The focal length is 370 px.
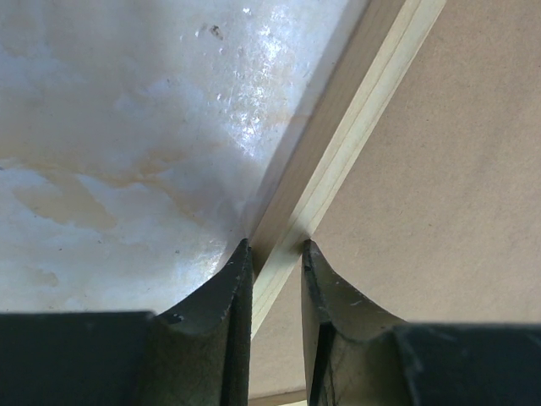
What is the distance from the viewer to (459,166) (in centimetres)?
17.4

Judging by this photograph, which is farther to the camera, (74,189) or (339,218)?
(339,218)

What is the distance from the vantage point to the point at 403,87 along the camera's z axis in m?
0.134

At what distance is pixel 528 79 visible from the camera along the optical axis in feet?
0.525

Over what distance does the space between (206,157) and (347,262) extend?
0.096m

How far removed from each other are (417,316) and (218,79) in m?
0.217

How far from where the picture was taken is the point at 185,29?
0.099 metres

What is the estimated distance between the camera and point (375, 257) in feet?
0.623

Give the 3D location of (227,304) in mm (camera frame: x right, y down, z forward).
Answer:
(-10, 23, 83)

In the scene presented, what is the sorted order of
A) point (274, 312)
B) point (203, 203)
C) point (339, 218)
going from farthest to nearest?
1. point (274, 312)
2. point (339, 218)
3. point (203, 203)

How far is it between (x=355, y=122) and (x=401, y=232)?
8.5 centimetres

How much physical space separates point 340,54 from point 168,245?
3.58 inches

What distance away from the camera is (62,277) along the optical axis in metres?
0.126

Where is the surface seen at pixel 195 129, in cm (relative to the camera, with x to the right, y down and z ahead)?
(-2.4, -2.3, 11.6)

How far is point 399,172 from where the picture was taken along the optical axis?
6.30 inches

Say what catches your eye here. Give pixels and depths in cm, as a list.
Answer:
- wood strip (355, 127): 12.5 cm

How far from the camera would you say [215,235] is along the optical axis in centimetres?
14.4

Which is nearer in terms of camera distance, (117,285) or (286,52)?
(286,52)
